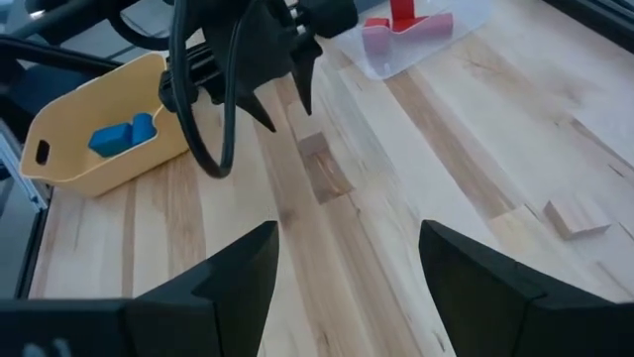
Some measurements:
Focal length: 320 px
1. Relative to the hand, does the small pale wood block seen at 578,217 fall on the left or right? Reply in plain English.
The small pale wood block seen at 578,217 is positioned to the gripper's right.
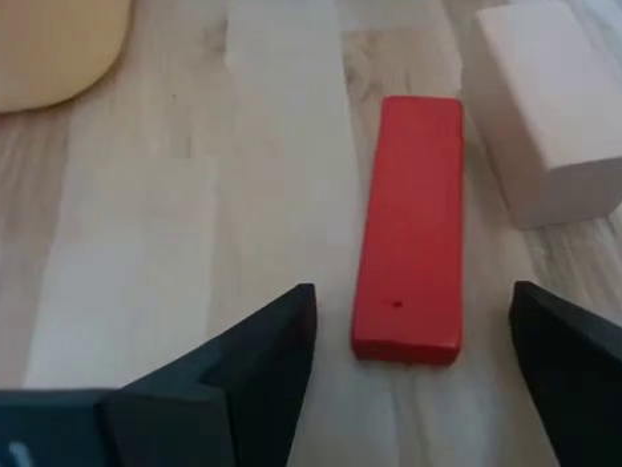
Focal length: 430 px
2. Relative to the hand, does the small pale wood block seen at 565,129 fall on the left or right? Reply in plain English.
The small pale wood block seen at 565,129 is positioned to the gripper's right.
